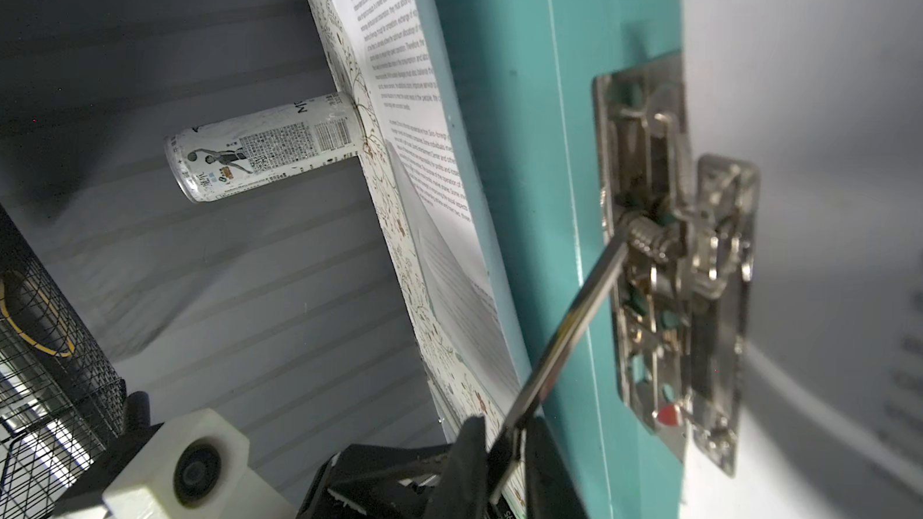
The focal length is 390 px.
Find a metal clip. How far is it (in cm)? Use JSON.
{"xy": [684, 206], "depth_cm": 7.1}
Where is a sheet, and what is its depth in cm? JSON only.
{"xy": [885, 0], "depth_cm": 4.2}
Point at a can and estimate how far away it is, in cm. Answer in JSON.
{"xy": [225, 158], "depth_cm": 31.4}
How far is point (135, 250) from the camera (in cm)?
41.6
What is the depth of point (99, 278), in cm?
40.8
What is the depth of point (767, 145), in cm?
5.7
